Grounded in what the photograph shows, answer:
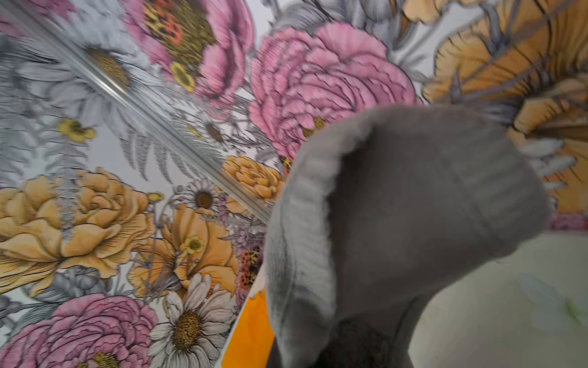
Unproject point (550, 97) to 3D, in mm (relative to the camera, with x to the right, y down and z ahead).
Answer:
(289, -90, 264)

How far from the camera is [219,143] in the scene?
683 mm

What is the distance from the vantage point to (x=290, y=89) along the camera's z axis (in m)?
0.42

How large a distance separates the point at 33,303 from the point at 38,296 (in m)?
0.02

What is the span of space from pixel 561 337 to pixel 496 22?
39.6cm

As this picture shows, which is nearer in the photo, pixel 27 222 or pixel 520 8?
pixel 520 8

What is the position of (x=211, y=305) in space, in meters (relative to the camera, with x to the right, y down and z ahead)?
(-0.285, 0.394, 0.770)

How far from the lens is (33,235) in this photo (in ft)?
1.76

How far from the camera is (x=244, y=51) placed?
0.41 m

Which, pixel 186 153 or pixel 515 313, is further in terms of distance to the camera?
pixel 186 153

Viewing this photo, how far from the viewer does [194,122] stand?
658 mm

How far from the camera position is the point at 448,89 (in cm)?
30.6

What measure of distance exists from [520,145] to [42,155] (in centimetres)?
94.3

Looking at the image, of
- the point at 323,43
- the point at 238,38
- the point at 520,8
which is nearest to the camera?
the point at 520,8

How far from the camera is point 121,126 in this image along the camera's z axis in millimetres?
672

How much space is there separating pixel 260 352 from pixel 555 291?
0.61m

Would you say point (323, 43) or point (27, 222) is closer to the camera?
point (323, 43)

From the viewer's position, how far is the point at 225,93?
0.51 m

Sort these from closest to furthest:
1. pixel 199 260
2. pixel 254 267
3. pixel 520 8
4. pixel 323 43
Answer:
pixel 520 8
pixel 323 43
pixel 199 260
pixel 254 267

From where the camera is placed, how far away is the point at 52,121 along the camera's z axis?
582 mm

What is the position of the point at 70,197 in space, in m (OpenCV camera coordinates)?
(-0.560, 0.032, 0.585)

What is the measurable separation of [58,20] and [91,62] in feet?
0.28

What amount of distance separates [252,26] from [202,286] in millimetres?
716
